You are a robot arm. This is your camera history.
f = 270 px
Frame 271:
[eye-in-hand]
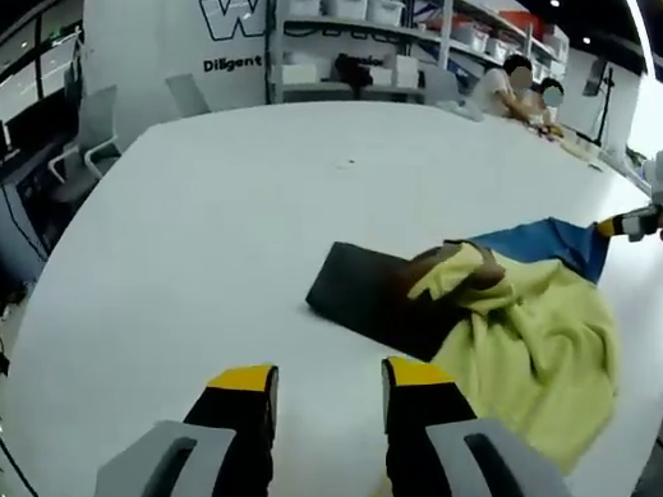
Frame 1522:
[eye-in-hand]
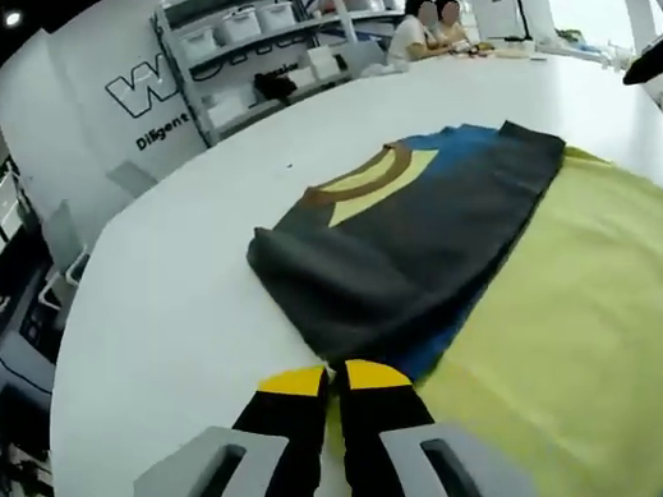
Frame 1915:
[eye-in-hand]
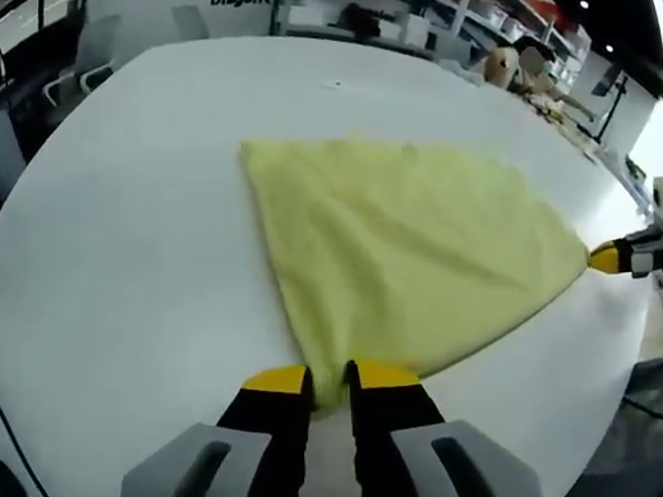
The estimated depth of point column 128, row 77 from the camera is 361 millimetres.
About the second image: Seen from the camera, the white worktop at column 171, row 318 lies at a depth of 212 millimetres.
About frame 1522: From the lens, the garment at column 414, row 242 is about 184 millimetres away.
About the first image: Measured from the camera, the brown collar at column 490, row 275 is 167 millimetres away.
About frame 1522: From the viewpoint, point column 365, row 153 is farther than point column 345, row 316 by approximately 183 millimetres.
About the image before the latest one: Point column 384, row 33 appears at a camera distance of 2729 millimetres.
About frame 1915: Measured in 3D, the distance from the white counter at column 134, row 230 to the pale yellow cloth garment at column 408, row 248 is 191 millimetres.
